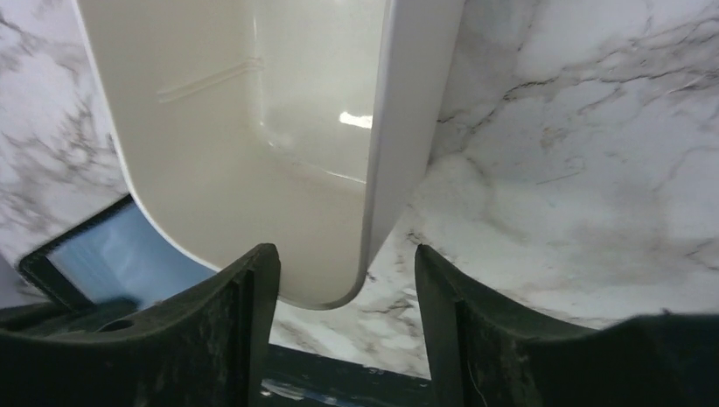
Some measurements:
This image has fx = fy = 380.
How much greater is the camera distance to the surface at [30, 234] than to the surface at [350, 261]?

Around 11.3 inches

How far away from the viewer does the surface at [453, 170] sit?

Around 6.9 inches

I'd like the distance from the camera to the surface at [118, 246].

Around 8.2 inches

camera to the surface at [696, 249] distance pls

Around 5.9 inches

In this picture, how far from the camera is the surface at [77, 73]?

Around 9.9 inches

